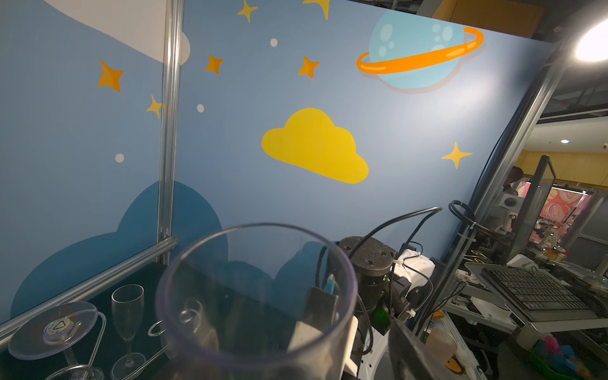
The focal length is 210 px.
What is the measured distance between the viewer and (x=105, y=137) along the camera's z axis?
55.7 centimetres

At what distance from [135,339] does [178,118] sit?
2.115 feet

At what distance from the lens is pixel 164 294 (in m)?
0.059

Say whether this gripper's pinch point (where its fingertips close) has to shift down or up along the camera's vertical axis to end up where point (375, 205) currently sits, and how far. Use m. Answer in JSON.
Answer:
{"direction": "up", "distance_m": 0.071}

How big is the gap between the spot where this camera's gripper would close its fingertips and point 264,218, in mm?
704

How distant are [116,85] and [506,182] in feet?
3.557

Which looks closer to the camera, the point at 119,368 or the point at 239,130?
the point at 119,368

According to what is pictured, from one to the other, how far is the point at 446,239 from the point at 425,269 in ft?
1.152

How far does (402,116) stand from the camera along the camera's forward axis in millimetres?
623

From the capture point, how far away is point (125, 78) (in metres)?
0.563

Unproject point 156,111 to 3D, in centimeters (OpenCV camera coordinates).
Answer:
(-45.6, -30.2, 68.1)

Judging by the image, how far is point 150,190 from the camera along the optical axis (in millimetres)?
753

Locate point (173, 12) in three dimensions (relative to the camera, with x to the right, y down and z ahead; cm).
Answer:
(-36.8, -55.0, 62.8)

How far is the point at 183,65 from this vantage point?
68.9cm

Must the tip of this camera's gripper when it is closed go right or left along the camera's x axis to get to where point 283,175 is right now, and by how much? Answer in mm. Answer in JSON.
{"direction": "left", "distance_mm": 54}

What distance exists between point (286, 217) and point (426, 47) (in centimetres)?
61.5

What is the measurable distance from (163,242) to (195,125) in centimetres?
43.9

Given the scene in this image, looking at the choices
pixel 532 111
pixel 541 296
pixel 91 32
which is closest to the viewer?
pixel 91 32

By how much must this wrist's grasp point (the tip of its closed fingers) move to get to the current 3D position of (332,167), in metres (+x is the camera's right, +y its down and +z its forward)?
(0.109, -0.186, 0.601)

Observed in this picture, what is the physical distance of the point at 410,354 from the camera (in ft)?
0.263

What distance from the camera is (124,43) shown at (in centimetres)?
53.9

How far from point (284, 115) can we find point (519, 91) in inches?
25.07

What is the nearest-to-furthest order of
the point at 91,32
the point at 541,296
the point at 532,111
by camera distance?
the point at 91,32 → the point at 532,111 → the point at 541,296

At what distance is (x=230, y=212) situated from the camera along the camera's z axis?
0.806 meters

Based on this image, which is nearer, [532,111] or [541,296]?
[532,111]

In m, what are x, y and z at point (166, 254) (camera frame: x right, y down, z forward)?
(-0.551, 0.161, 0.888)
